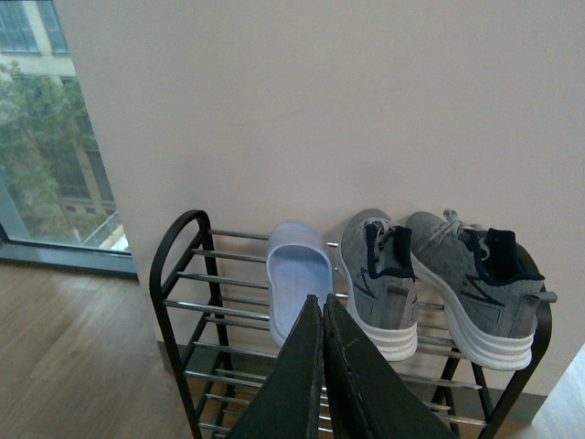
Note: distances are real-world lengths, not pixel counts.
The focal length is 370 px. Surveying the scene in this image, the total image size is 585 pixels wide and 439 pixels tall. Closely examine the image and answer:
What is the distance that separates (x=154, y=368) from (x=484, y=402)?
2.754ft

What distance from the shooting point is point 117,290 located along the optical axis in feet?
4.25

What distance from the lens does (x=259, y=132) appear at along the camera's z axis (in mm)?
557

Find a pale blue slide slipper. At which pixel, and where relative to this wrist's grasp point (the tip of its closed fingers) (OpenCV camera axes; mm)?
(298,283), offset (0, 57, 389)

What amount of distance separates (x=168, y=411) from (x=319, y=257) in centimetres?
66.5

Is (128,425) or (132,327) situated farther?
(132,327)

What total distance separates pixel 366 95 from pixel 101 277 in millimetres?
1241

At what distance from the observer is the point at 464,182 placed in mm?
550

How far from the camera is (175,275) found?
521 millimetres

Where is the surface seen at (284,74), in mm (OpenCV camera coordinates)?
(-11, -208, 506)

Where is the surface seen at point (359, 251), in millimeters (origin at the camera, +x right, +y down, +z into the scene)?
(82, 34, 448)

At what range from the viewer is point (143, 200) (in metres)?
0.66

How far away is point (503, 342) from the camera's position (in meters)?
0.36

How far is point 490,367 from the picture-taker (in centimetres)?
37.7

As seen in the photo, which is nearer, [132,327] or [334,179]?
[334,179]

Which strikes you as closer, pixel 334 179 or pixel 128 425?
pixel 334 179

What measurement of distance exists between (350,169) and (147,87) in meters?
0.33

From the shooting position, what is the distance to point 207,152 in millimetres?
588
